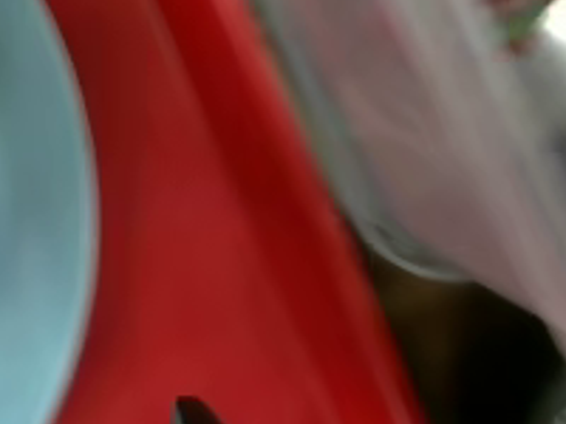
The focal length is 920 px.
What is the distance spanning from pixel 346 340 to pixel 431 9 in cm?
10.3

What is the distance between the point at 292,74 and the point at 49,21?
55 mm

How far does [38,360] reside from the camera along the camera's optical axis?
0.614ft

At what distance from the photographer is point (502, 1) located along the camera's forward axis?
0.668ft

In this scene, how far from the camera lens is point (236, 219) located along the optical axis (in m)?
0.21

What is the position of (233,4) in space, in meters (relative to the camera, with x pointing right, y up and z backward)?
(-0.011, 0.044, -0.195)

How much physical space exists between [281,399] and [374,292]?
3.3 centimetres

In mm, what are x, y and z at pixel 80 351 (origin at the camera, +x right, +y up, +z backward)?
(-46, -32, -207)

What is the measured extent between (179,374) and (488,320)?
0.07 m

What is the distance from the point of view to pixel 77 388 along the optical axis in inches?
8.19

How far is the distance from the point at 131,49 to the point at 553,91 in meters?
0.10

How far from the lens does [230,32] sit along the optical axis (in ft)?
0.64

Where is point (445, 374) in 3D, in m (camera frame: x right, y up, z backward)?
(0.035, -0.037, -0.231)

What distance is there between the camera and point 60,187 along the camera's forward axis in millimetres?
184

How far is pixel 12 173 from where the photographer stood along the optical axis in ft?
0.60

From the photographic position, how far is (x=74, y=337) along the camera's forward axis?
0.19 meters

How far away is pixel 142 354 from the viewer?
0.695 ft

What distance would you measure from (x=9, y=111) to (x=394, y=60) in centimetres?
8.2
